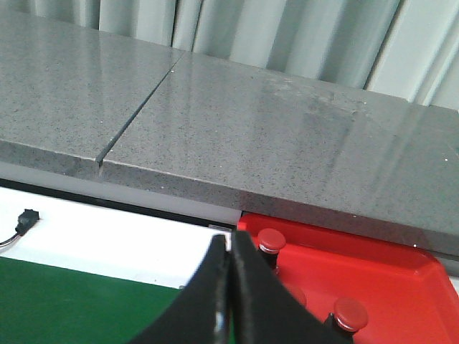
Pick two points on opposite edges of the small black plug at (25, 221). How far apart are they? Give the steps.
Actual size ≈ 3.7 cm
Endpoints: (17, 232), (34, 211)
Size in pixels = √((34 − 17)² + (232 − 211)²) = 27 px
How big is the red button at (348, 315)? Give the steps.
Actual size ≈ 3.5 cm
Endpoints: (339, 325), (360, 303)
Size in pixels = √((360 − 339)² + (325 − 303)²) = 30 px
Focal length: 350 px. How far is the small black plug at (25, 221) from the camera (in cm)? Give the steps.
Depth = focal length × actual size ÷ size in pixels = 350 × 3.7 ÷ 27 = 48.0 cm
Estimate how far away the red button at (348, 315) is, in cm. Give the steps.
Depth = focal length × actual size ÷ size in pixels = 350 × 3.5 ÷ 30 = 40.8 cm
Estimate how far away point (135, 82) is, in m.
0.779
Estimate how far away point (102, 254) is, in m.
0.492
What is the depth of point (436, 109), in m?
1.059
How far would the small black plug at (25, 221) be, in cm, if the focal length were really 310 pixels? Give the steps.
Depth = focal length × actual size ÷ size in pixels = 310 × 3.7 ÷ 27 = 42.5 cm
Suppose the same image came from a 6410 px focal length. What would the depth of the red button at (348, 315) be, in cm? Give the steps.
Depth = focal length × actual size ÷ size in pixels = 6410 × 3.5 ÷ 30 = 747.8 cm
